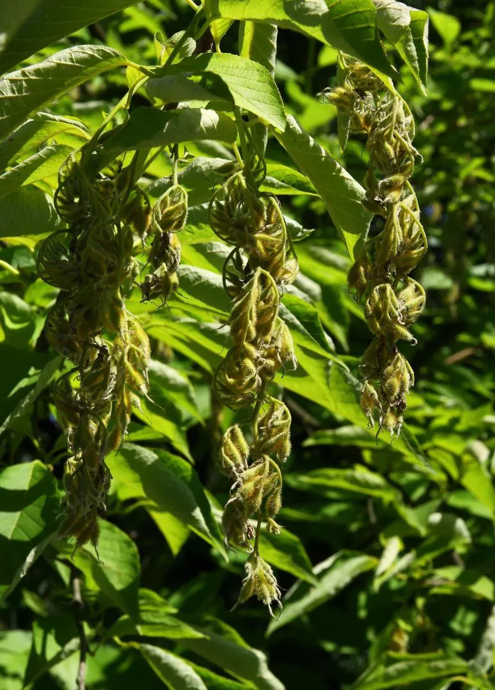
Operator: Does a 60 mm opening suffice to grasp the drooping seed cluster near (254, 368) across its width? True or false?
Robot: True.
Operator: Guess the length of the drooping seed cluster near (254, 368).
Robot: 149 mm.
Operator: How distant is the drooping seed cluster near (254, 368) from the green leaf near (329, 183)?
Robot: 99 mm.
Operator: How far is the green leaf near (329, 183) from where the picture was taken?
Robot: 488 mm.
